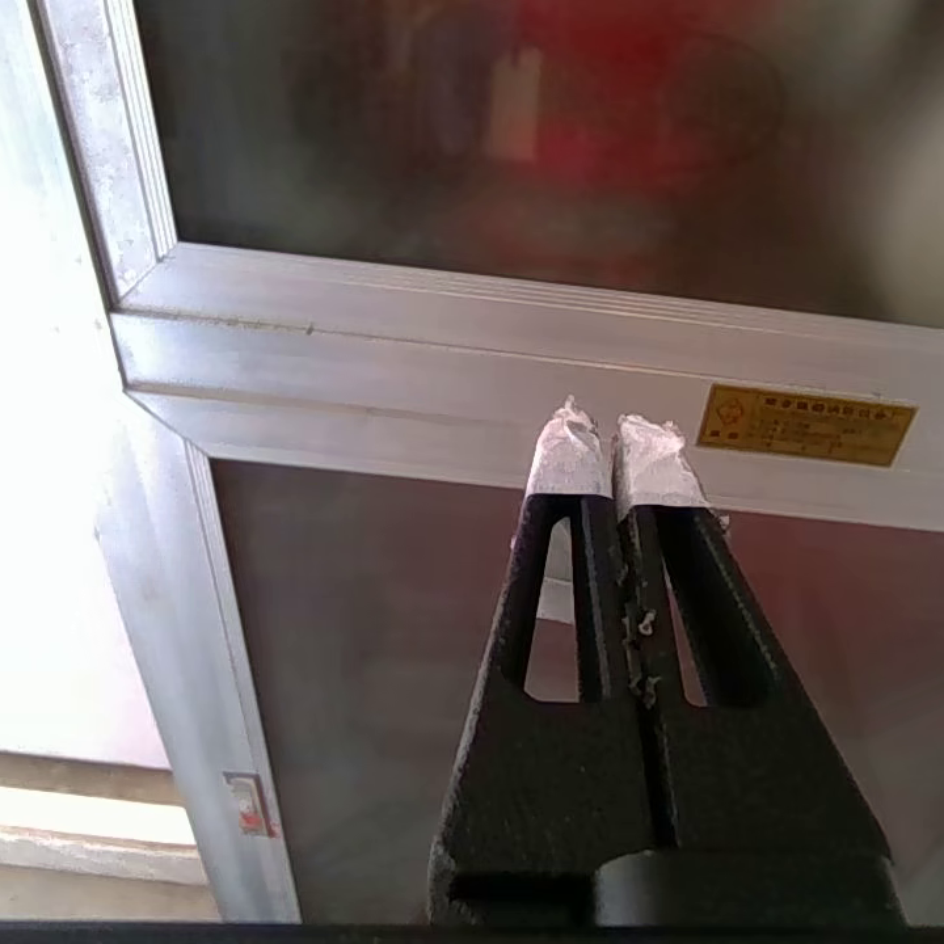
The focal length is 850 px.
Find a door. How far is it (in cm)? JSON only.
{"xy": [611, 144], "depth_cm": 31.5}
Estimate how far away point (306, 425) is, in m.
0.387
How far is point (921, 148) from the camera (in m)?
0.314
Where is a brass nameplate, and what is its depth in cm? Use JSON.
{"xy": [808, 425], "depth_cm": 37.1}
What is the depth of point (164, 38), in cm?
29.4
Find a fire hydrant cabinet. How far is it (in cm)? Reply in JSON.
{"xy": [138, 552], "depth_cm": 45.0}
